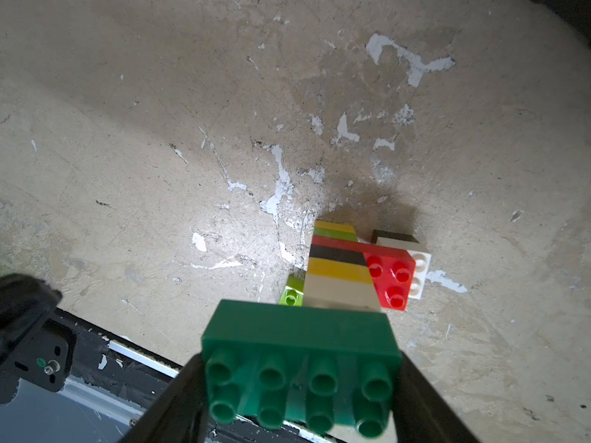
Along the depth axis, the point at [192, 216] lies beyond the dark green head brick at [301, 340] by 14.3 cm.
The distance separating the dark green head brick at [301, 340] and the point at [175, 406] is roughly 3.8 cm.
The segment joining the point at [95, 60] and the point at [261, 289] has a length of 22.0 cm.
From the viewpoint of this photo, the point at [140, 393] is 27.8 cm away.
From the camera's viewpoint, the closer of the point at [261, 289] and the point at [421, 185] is the point at [421, 185].
